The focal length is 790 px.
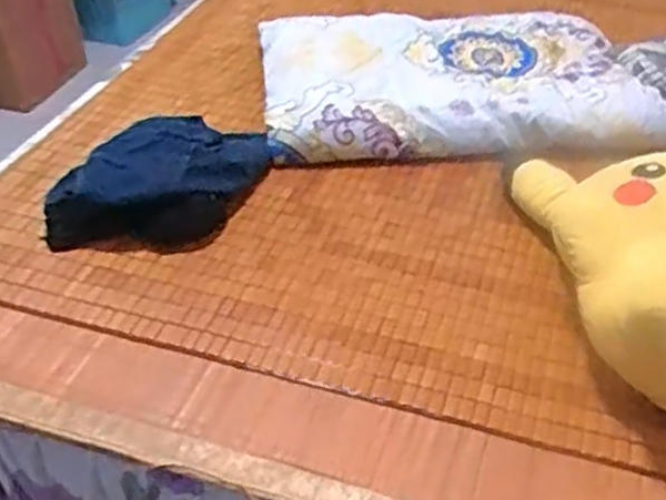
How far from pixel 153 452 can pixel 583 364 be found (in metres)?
0.55

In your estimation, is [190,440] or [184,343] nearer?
[190,440]

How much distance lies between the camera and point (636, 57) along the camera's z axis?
4.901ft

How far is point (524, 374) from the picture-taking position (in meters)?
1.02

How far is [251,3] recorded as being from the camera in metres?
1.82

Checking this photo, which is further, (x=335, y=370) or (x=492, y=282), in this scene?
(x=492, y=282)

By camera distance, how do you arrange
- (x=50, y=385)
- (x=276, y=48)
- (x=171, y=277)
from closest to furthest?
1. (x=50, y=385)
2. (x=171, y=277)
3. (x=276, y=48)

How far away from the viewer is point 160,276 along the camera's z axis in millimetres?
1141

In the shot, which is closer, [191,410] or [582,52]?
[191,410]

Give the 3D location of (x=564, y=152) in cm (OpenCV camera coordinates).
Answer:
(40.6, -17.1, 136.6)

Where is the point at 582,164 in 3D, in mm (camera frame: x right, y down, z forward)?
(438, -150, 1368)

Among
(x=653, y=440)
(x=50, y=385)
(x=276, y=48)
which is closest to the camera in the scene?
(x=653, y=440)

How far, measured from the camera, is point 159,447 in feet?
3.06

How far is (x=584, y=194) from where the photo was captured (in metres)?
1.13

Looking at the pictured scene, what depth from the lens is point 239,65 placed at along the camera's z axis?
163.2 cm

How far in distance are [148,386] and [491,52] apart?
3.076ft

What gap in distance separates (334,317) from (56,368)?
0.37 metres

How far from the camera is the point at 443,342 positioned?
1.05 meters

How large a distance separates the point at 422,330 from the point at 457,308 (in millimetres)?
70

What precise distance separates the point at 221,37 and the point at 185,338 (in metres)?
0.84

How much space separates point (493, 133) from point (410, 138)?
0.489 feet

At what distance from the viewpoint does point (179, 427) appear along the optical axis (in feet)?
3.11

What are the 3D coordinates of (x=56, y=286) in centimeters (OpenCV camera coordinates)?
(-39.0, 5.2, 112.7)
